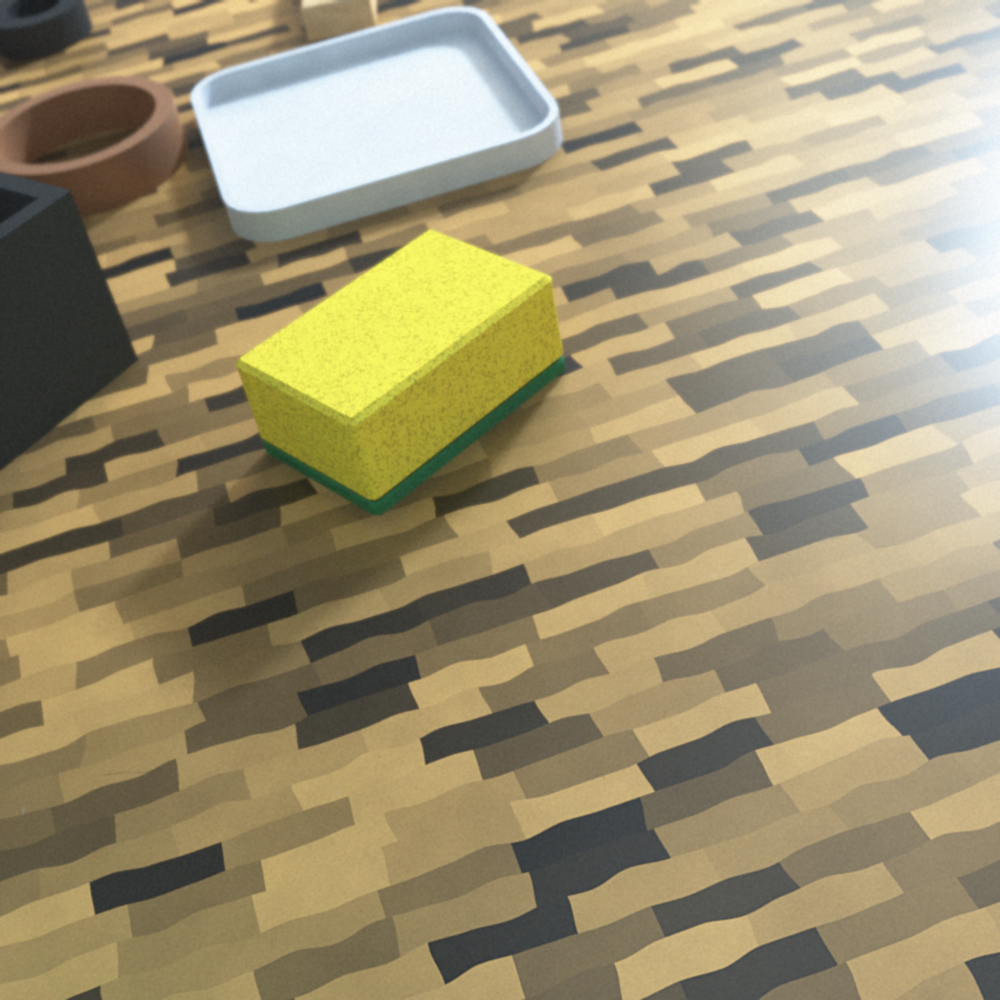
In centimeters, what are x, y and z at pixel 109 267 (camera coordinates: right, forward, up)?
(-16.6, 61.9, 9.9)

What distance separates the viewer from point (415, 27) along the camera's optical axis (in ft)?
2.38

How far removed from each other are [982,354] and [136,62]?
1.623 feet

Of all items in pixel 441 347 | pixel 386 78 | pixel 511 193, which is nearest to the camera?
pixel 441 347

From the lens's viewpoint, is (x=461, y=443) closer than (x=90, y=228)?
Yes

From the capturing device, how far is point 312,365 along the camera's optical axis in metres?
0.47

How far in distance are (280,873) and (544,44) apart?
0.47 metres

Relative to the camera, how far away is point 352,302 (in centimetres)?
49.4

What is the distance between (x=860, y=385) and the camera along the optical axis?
0.48m

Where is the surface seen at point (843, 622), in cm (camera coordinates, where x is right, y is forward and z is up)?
(9.6, 40.8, -3.4)

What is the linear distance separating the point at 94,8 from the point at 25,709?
0.55 metres

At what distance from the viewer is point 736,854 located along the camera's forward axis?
1.175ft

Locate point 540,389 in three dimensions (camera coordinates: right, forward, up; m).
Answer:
(0.014, 0.507, 0.039)

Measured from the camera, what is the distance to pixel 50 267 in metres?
0.52

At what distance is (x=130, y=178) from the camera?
2.145ft

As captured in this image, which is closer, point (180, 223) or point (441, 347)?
point (441, 347)

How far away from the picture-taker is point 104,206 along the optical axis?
65.5cm

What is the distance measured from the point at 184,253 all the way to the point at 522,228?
146 millimetres

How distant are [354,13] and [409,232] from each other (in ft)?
0.68

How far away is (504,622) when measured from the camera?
1.406 feet

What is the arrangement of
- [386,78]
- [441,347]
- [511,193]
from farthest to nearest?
[386,78]
[511,193]
[441,347]

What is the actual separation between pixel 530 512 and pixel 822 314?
0.448 feet

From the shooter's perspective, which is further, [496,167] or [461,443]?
[496,167]
